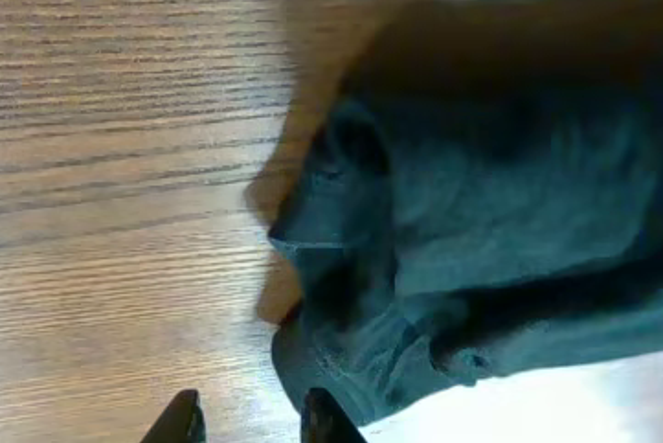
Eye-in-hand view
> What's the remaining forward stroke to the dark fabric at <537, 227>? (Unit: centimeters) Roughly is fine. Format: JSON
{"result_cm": 4}
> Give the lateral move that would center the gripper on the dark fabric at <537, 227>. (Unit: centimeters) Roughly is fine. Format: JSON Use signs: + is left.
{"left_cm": -6}
